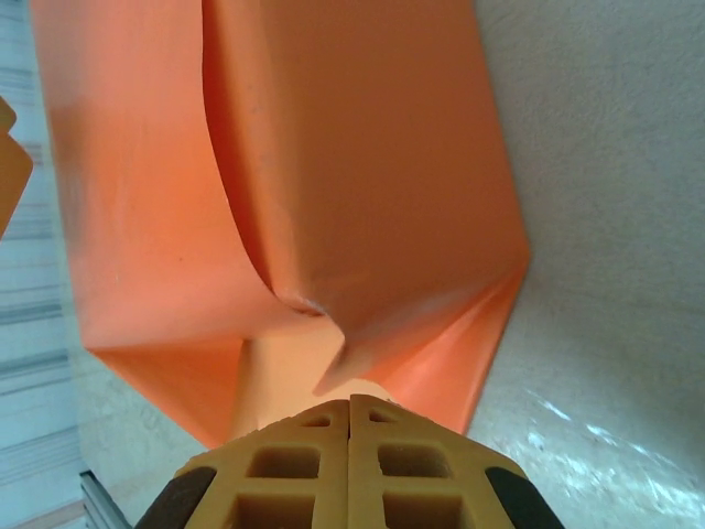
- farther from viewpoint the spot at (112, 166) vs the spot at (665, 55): The spot at (112, 166).
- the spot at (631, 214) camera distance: 8.9 cm.
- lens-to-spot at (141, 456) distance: 38.2 cm.
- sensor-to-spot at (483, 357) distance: 11.7 cm.
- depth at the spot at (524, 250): 10.3 cm.
